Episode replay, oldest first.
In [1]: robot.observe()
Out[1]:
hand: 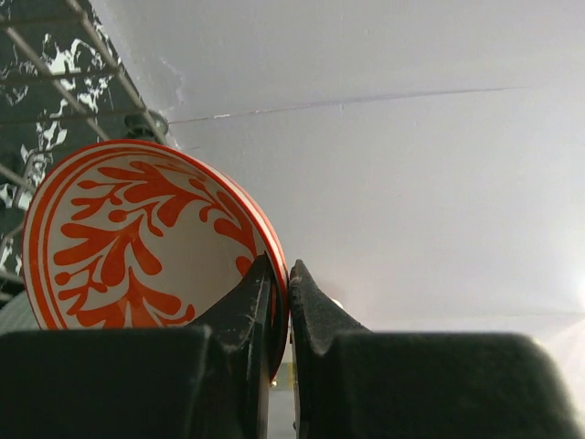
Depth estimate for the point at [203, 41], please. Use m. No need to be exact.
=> ~0.39 m.
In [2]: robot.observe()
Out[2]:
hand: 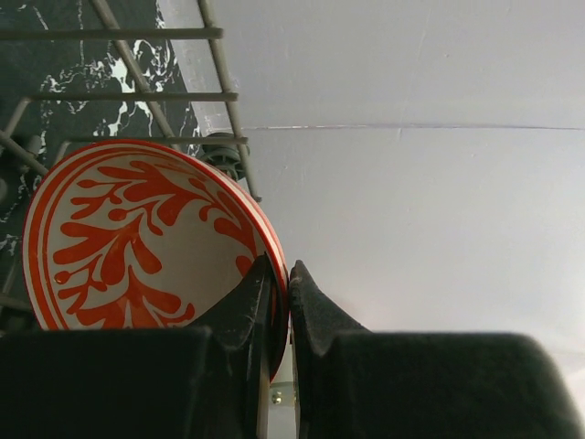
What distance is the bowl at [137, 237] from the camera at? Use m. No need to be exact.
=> ~0.16 m.
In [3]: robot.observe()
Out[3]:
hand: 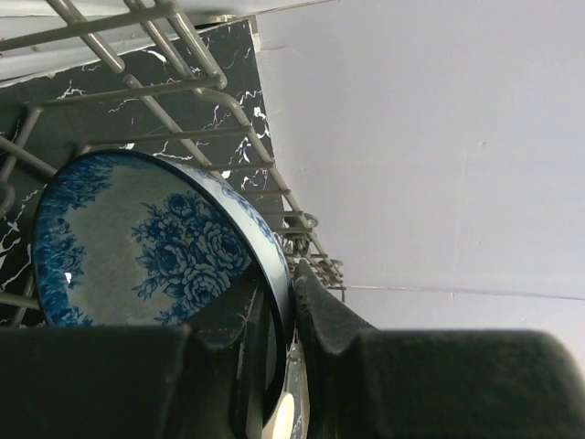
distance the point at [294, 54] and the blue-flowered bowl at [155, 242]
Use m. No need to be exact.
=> ~0.34 m.
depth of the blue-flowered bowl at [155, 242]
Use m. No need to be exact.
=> ~0.15 m.
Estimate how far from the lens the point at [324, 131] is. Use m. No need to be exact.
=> ~0.45 m.
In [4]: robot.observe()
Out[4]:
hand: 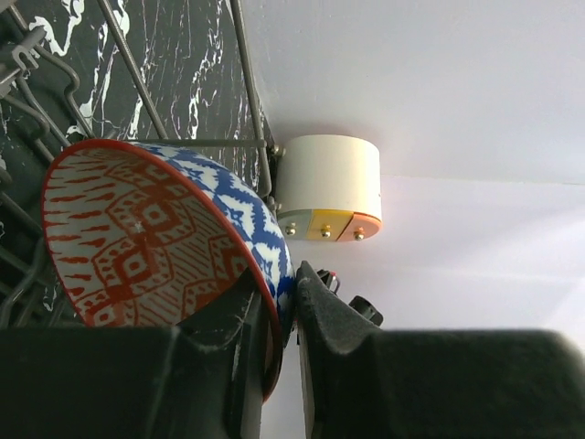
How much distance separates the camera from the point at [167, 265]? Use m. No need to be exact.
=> ~0.17 m.
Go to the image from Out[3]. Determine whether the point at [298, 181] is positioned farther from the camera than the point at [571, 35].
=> Yes.
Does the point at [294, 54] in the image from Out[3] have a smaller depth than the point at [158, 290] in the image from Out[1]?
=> No.
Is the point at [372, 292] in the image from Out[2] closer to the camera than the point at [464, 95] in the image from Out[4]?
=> No.
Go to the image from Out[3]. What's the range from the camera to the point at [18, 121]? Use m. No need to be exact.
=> ~0.15 m.
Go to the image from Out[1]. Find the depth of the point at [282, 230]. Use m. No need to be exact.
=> ~0.69 m.
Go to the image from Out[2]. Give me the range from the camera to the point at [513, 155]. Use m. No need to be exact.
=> ~0.45 m.
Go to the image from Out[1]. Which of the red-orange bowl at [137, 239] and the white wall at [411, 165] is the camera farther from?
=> The white wall.
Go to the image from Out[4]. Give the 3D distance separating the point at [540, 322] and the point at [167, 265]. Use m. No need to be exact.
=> ~0.91 m.
